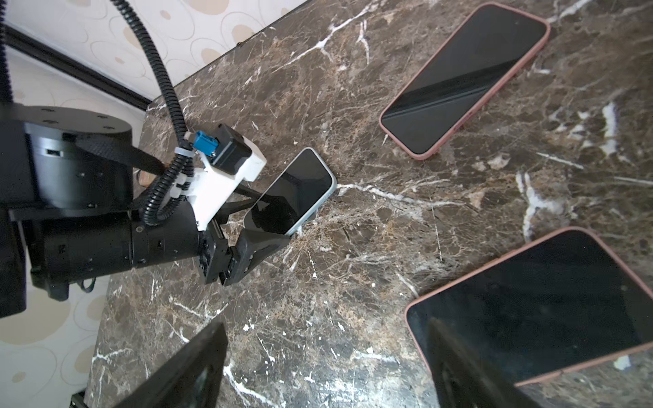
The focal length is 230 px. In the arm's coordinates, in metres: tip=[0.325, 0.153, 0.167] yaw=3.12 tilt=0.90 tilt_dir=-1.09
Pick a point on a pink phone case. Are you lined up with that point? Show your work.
Pink phone case: pixel (538, 46)
Going straight down, the gripper lands at: (405, 299)
Error right in the image ≈ 0.136 m
Error up in the image ≈ 0.199 m
Image right, in the arm's axes = (cos(yaw), sin(yaw)) = (cos(3.12), sin(3.12)) = (-1.000, 0.022)
Image up, in the arm's axes = (-sin(yaw), cos(yaw)) = (-0.022, -1.000)
Move = error right × image right + error up × image up = 0.136 × (-1.000, 0.022) + 0.199 × (-0.022, -1.000) = (-0.140, -0.196) m
Target = tip + move = (0.325, 0.153) + (-0.140, -0.196) = (0.185, -0.043) m
Length of the move = √((-0.140)² + (-0.196)²) = 0.241 m
Lined up (within 0.02 m)? 0.241 ≥ 0.02, so no
